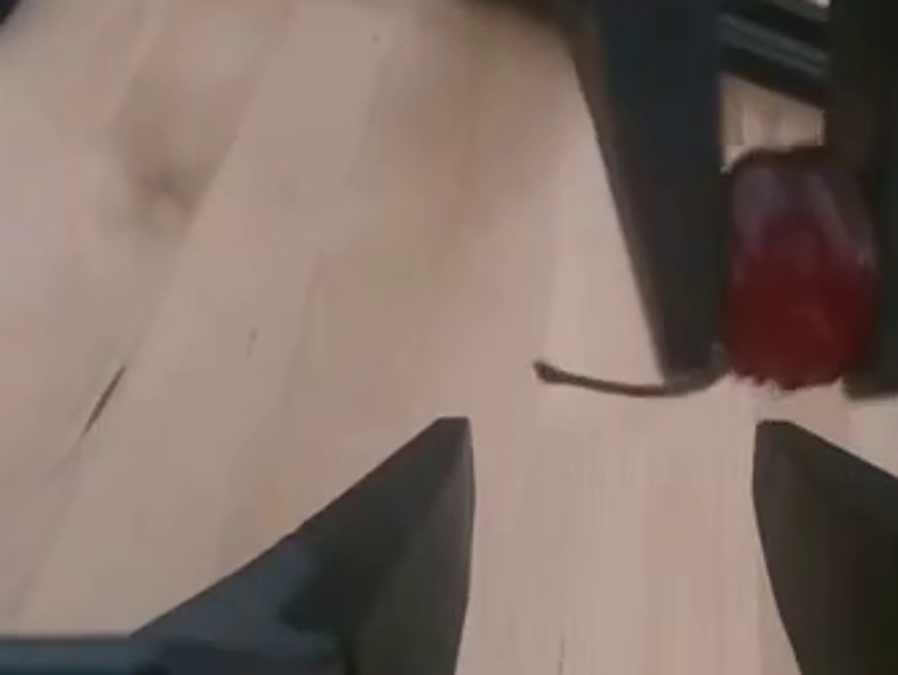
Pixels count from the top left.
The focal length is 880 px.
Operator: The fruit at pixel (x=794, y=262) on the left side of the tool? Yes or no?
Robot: no
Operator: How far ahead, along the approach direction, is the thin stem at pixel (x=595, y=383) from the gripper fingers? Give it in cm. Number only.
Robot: 21.9
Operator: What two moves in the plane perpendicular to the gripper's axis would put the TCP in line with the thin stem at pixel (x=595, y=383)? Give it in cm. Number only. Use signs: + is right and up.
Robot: (2.1, -8.6)
